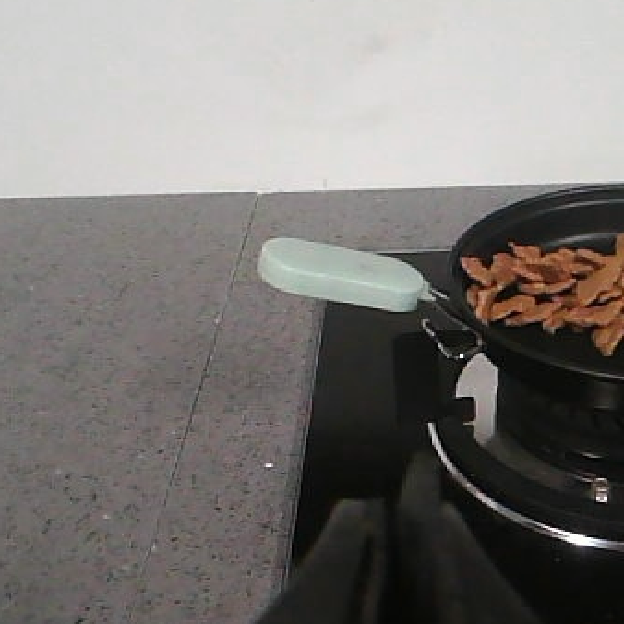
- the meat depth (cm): 38.3
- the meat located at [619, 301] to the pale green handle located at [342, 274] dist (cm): 12.2
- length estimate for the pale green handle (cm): 6.7
